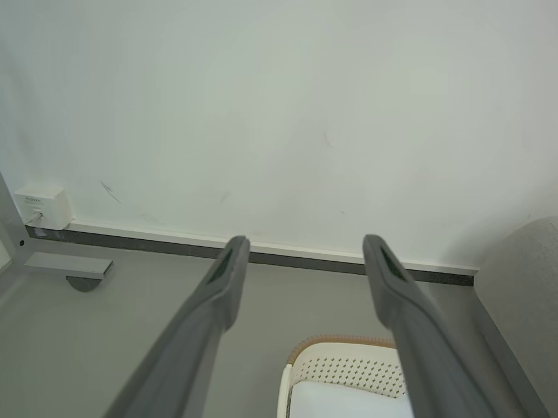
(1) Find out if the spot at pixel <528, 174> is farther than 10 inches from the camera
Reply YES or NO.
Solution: YES
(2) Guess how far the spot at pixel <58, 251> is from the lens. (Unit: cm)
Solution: Estimated at 73.8 centimetres.
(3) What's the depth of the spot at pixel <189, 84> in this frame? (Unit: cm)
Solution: It's roughly 56.1 centimetres from the lens.
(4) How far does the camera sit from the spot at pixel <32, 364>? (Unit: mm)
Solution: Approximately 509 millimetres.
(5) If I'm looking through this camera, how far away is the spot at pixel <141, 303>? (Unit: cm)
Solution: Its depth is about 64.4 centimetres.
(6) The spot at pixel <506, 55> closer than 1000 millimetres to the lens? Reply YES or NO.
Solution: YES
